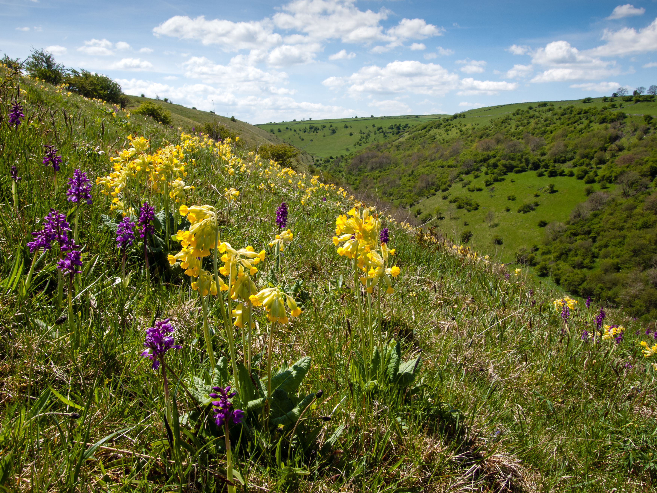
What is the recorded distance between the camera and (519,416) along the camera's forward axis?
2010 mm

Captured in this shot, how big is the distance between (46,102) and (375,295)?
9.22m

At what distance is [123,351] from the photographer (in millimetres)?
1766

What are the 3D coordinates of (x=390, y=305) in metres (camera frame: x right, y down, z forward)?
(0.56, 0.53, 2.97)

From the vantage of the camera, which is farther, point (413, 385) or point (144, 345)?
point (413, 385)

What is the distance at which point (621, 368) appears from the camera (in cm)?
329

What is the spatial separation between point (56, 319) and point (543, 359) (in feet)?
12.5

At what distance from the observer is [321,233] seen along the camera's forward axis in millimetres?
4965

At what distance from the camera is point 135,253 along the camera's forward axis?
2.79 metres

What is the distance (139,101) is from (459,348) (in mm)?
69604

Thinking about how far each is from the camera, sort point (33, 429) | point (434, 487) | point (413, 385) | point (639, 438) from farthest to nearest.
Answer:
point (639, 438) → point (413, 385) → point (434, 487) → point (33, 429)

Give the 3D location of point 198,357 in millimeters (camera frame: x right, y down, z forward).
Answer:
(-756, 648, 1912)

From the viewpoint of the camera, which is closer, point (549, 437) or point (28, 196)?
point (549, 437)

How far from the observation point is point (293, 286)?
2.82 meters

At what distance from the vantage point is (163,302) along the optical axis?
7.65ft

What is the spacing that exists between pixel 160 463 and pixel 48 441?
0.41 metres

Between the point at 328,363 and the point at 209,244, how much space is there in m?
1.22

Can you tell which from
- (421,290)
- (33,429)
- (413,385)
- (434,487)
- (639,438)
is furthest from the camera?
(421,290)

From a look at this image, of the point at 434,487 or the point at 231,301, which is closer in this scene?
the point at 434,487

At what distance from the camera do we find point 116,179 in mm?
3115

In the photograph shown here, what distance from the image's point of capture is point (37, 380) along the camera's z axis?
153 cm

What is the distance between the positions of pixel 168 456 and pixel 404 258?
4.07 meters

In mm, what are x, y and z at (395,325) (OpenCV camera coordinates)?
(584, 691, 2861)
